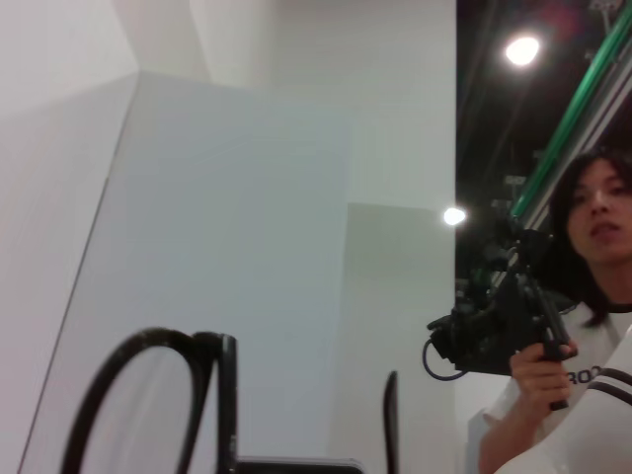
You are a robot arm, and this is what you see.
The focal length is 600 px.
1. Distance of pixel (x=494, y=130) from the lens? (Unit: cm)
498 cm
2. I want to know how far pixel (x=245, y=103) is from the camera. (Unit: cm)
106 cm
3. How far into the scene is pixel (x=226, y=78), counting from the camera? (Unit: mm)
1871 mm
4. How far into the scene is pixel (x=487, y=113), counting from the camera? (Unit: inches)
188 in
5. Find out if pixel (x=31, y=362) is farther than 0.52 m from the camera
yes
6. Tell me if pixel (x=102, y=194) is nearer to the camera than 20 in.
no
